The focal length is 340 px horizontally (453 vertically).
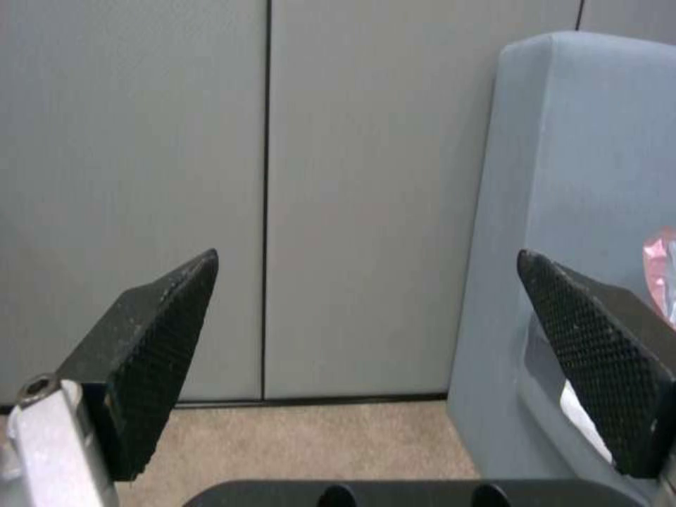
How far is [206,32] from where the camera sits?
518 millimetres

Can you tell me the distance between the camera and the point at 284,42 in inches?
21.21

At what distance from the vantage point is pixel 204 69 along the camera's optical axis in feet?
1.749

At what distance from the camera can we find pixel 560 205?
0.491 meters

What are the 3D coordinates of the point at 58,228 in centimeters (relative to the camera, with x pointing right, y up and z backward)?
(-46.4, 2.9, -56.5)

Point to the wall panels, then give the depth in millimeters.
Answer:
[268,197], 609 millimeters

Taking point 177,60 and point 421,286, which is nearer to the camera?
point 177,60

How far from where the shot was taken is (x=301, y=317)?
2.261 feet

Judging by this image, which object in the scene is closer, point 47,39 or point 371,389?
point 47,39

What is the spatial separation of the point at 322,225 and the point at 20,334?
554 millimetres

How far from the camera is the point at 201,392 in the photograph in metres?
0.704

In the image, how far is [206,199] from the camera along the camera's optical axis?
594 mm

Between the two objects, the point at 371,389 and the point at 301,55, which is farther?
the point at 371,389

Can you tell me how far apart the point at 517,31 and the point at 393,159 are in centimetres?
26.0

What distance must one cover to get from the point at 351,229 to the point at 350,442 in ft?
1.025

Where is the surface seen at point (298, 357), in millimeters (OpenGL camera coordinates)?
(-83, -165, -715)

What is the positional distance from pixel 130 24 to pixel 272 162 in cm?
25.2

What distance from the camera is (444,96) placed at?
23.38 inches
